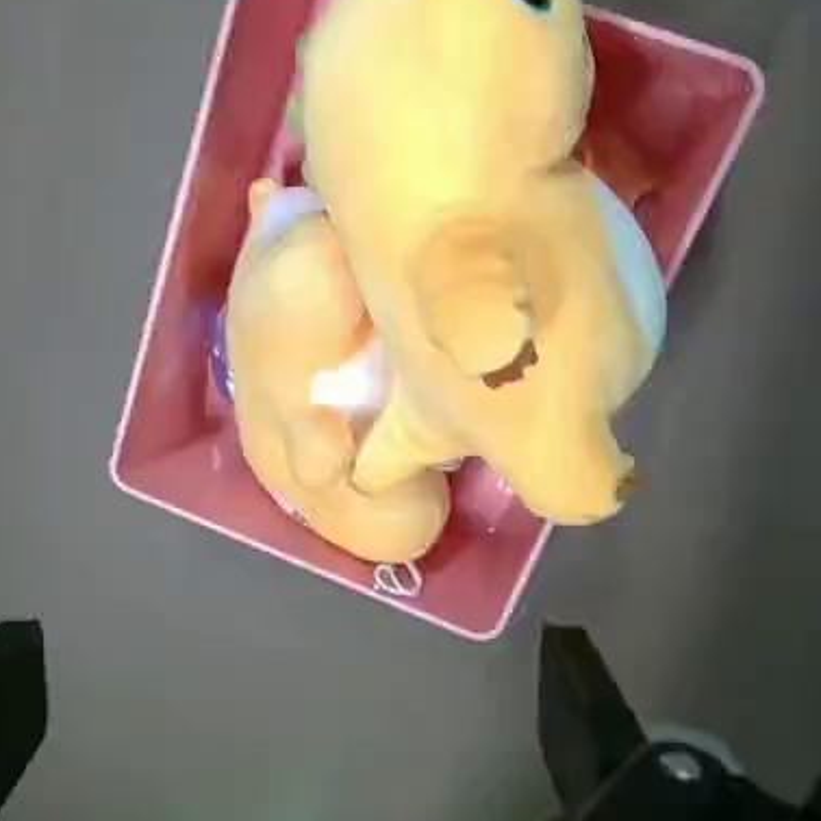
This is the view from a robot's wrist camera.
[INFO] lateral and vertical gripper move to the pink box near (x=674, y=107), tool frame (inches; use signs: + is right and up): [+7, +6]
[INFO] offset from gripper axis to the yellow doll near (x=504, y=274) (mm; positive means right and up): [+63, +64]
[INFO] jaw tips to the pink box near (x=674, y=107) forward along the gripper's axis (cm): 31
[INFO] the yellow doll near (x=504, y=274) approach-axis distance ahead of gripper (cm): 15
